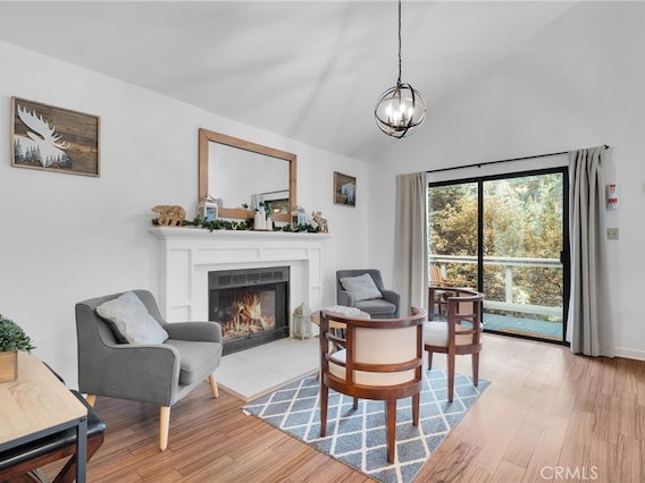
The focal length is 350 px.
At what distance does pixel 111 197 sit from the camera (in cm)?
281

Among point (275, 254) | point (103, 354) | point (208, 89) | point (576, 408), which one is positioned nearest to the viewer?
point (103, 354)

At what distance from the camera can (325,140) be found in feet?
15.7

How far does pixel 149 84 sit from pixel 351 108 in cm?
235

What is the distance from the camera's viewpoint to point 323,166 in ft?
16.3

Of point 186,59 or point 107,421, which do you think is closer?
point 107,421

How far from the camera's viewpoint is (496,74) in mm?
4555

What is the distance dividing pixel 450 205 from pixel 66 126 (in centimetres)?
448

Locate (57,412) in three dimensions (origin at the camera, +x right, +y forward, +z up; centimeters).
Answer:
(-86, 111, -55)

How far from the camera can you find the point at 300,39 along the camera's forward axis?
3.14 m

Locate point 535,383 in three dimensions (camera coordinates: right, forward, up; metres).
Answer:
(1.81, 3.09, -1.21)

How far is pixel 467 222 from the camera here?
4.94 meters

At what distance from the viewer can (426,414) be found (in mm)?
2515

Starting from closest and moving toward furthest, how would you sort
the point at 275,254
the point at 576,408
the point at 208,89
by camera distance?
the point at 576,408 < the point at 208,89 < the point at 275,254

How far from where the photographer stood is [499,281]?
186 inches

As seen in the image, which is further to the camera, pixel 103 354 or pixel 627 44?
pixel 627 44

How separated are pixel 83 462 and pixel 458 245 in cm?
474

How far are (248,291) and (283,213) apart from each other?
103cm

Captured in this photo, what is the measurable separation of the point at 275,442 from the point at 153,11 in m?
3.00

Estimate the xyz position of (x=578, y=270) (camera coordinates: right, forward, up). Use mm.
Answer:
(2764, 3949, -312)

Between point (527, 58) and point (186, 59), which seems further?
point (527, 58)

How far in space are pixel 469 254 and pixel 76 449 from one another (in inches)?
186

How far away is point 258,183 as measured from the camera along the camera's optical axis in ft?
13.2
